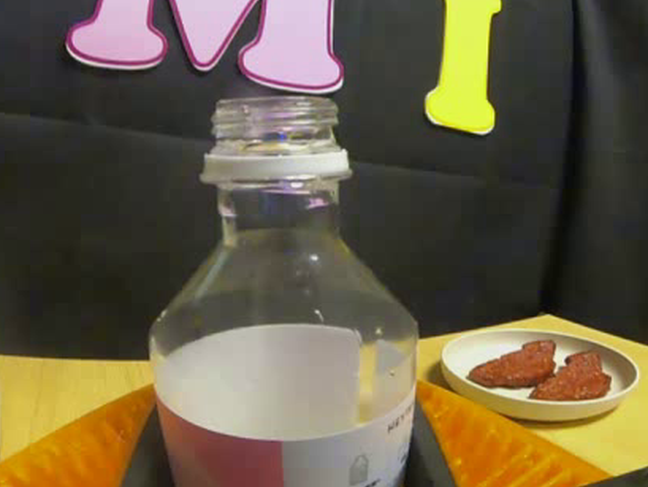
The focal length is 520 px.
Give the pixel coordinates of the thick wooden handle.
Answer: I can't see the thick wooden handle here.
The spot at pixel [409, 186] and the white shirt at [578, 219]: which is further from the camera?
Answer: I can't tell, because I don't see any white shirt.
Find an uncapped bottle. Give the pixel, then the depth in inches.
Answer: [284, 373], 3.9 inches
